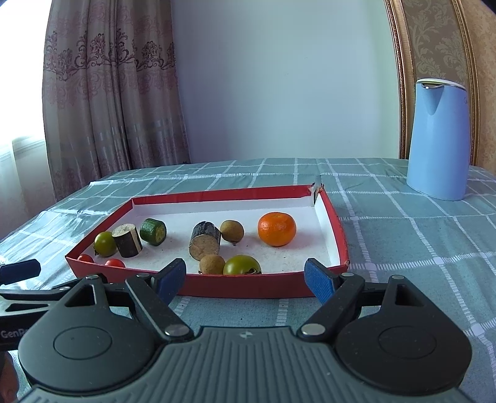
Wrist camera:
| the orange mandarin est. width | 2 inches. |
| the upright sugarcane chunk seen at (127, 240) distance to camera | 10 inches. |
| greater camera distance (the brown longan, the red tray) | The brown longan. |
| farther from viewpoint the dark sugarcane chunk seen at (205, 243) vs the green tomato | The dark sugarcane chunk. |
